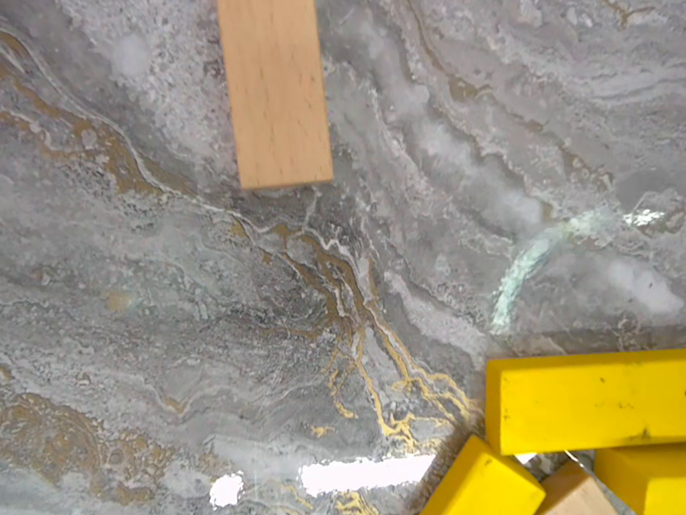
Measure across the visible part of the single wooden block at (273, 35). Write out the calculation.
Real size ≈ 2.9 cm
Edge pixels: (221, 41), (318, 30)
Size in the image = √((318 − 221)² + (41 − 30)²) = 98 px
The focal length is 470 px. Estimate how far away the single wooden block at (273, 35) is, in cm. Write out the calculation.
Distance from the camera = focal length × real size / size in the image = 470 × 2.9 / 98 = 13.9 cm
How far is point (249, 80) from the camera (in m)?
0.14
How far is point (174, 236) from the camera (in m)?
0.16
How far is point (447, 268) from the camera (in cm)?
16.8
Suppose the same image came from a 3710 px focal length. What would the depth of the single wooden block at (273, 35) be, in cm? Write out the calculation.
Distance from the camera = focal length × real size / size in the image = 3710 × 2.9 / 98 = 109.8 cm
